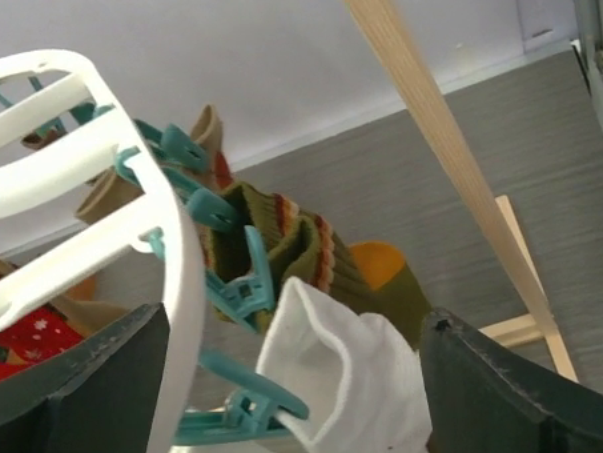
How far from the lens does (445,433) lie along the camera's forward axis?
0.406 ft

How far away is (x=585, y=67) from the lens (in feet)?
2.035

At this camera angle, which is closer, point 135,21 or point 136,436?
point 136,436

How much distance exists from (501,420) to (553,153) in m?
0.554

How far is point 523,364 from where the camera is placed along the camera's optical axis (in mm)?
100

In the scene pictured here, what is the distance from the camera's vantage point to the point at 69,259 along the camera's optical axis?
0.219 metres

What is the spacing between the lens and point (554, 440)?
2.79 inches

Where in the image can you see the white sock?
(341, 397)

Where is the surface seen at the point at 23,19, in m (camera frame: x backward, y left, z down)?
(-0.608, 0.292, -0.217)

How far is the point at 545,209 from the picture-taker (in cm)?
56.5

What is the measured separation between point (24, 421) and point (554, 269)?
536 mm

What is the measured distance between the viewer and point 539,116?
61.2cm

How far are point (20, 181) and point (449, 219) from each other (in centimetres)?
45.3

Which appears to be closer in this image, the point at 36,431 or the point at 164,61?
the point at 36,431

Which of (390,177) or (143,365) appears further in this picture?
(390,177)

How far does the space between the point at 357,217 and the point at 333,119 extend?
0.484 ft

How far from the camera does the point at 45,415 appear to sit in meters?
0.080

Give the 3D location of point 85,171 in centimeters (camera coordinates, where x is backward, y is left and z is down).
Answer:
(-25.9, 9.7, -2.5)
